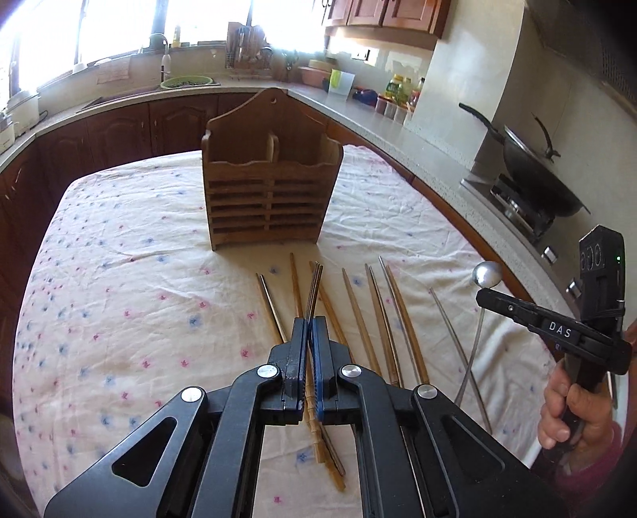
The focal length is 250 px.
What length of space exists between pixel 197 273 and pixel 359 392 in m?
0.237

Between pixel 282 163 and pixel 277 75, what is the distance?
1.540 m

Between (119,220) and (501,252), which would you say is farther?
(501,252)

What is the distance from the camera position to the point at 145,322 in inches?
8.02

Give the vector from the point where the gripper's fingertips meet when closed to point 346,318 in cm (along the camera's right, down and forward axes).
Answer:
(4.3, 2.7, 12.7)

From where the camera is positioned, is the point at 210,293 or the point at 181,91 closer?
the point at 210,293

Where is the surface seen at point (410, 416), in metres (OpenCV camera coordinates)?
(0.034, 0.050, 0.063)

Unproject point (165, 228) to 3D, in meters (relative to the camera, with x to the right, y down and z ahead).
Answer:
(-0.193, -0.045, 0.296)

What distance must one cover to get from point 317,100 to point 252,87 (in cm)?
36.9

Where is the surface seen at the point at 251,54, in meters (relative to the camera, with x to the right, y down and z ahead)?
(-0.332, -1.246, 1.063)

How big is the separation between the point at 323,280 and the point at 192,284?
149 mm

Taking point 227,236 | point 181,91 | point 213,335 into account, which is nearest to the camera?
point 213,335

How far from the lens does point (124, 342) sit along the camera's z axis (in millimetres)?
182

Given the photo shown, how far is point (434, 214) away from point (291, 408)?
0.508 meters

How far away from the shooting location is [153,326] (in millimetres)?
204

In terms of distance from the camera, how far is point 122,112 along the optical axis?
748 millimetres

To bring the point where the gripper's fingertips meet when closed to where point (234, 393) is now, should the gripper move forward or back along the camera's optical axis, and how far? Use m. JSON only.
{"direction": "back", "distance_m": 0.063}

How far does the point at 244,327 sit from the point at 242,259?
90mm

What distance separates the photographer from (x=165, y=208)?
324 mm

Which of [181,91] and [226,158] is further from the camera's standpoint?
[181,91]

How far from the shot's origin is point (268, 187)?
24.9 cm

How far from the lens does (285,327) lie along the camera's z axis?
0.778 feet

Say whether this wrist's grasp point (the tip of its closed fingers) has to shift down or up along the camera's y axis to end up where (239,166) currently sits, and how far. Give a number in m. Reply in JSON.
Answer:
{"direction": "up", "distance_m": 0.128}

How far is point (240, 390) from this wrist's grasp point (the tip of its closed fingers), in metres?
0.066

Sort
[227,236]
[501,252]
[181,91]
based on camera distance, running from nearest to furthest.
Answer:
[227,236] → [501,252] → [181,91]

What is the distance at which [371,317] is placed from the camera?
0.868 ft

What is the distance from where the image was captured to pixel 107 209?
300mm
